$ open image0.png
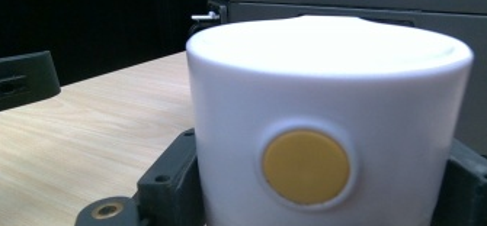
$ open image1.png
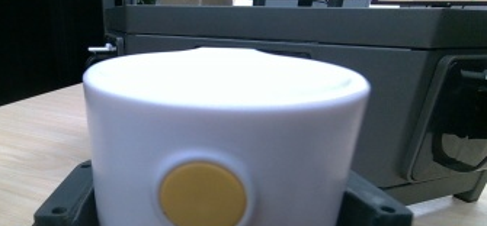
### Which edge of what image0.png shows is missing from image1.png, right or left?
left

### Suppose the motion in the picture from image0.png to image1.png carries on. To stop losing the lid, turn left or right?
left

